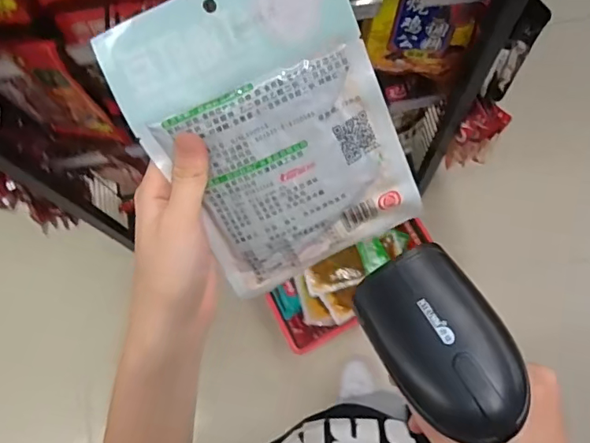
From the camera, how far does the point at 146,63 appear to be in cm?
27.6

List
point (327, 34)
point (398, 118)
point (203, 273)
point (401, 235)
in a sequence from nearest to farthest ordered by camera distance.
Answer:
point (327, 34) < point (203, 273) < point (398, 118) < point (401, 235)

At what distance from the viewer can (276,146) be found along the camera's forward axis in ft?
0.977

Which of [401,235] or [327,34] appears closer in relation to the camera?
[327,34]

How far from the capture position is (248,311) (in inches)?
52.59

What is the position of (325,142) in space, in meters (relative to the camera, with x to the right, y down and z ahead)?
(0.019, -0.049, 0.302)

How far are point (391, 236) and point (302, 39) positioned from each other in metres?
1.072

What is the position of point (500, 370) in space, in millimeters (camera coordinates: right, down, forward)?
(106, 75, 262)

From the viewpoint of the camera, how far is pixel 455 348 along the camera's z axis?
0.273 metres

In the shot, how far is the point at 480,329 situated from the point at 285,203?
0.442 ft

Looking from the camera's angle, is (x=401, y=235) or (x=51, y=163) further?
(x=401, y=235)

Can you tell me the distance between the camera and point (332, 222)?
13.15 inches

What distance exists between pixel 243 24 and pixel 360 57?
7.0cm

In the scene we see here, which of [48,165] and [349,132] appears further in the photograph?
[48,165]

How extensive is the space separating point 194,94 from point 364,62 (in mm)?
101

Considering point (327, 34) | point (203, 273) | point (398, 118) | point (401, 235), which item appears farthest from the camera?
point (401, 235)

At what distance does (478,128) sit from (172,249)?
836 millimetres

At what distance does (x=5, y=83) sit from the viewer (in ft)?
2.606

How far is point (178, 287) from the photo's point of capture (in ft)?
0.943

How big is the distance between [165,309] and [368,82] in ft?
0.572

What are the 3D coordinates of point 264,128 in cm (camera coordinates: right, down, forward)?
(-1.8, -5.5, 29.2)

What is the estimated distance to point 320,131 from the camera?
29.8 cm

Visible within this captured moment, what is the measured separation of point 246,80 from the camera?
280mm
